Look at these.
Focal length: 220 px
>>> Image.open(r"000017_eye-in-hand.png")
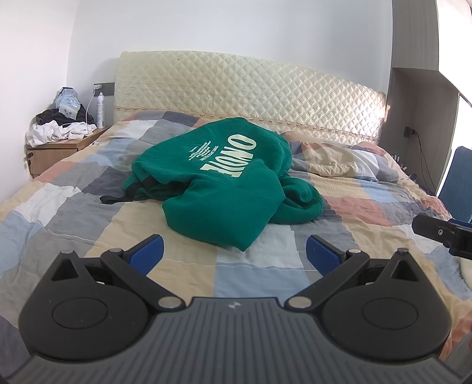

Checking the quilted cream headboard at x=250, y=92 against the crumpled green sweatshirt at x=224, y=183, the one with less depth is the crumpled green sweatshirt.
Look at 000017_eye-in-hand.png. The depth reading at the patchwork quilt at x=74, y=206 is 497 mm.
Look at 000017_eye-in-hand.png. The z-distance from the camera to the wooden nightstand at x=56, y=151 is 961 mm.
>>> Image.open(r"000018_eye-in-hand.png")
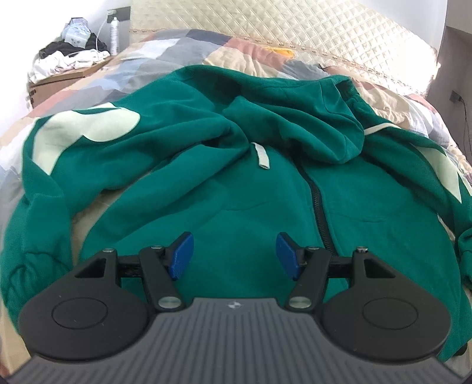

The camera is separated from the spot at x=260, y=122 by 348 mm.
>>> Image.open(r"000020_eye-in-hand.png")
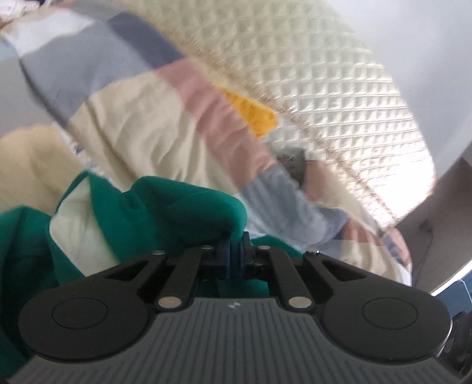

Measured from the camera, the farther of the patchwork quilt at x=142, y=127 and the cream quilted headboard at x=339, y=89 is the cream quilted headboard.
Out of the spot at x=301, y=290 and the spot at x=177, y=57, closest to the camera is the spot at x=301, y=290.
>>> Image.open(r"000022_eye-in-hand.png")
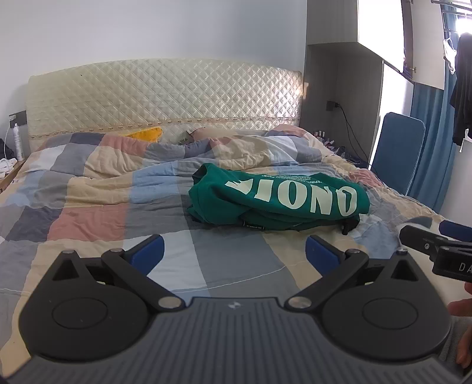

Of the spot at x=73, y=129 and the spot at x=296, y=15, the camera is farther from the spot at x=296, y=15.
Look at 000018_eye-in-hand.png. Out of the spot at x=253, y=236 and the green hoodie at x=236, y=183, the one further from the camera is the green hoodie at x=236, y=183.
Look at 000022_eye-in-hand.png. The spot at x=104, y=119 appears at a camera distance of 1170 mm.
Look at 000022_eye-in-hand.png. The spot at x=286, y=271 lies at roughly 479 mm from the camera.
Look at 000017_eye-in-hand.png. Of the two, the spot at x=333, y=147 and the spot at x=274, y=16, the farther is the spot at x=274, y=16.
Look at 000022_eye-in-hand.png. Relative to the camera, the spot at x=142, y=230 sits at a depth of 602 mm.
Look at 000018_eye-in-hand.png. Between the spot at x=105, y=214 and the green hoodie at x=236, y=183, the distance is 171 mm.
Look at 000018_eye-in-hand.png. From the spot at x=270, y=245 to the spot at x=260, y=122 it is 203 mm.
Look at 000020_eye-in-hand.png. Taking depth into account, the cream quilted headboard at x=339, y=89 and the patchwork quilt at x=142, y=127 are 702 mm apart.
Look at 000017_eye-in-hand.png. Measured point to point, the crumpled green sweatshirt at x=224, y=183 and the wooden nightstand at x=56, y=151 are 1097 mm apart.
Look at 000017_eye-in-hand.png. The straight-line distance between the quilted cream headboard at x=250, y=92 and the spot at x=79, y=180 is 1108 mm.
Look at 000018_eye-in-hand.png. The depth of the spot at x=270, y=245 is 229 mm.
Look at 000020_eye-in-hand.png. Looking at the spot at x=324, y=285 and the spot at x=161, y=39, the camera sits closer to the spot at x=324, y=285.
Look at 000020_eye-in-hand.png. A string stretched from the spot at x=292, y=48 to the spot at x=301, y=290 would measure 754 mm.
